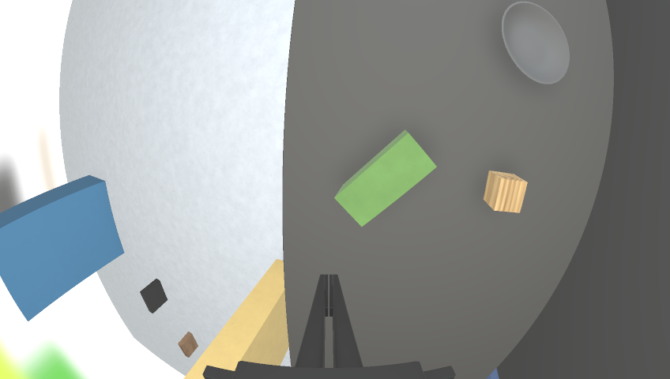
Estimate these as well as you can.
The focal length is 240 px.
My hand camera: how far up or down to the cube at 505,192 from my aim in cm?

Up: 2.8 centimetres

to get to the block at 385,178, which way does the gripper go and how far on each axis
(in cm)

Right: 6.6 centimetres, up: 4.0 centimetres and forward: 13.8 centimetres

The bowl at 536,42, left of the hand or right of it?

Right

